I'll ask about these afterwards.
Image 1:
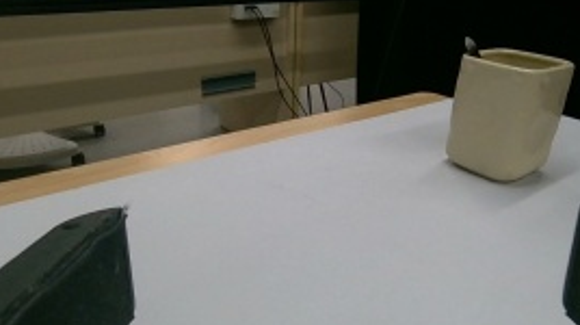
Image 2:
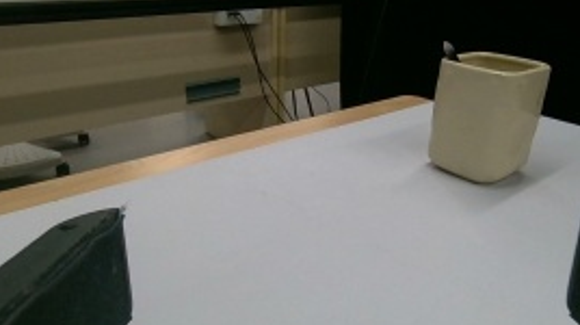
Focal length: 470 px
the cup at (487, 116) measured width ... 9.7 centimetres
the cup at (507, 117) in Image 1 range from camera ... 41.4 centimetres
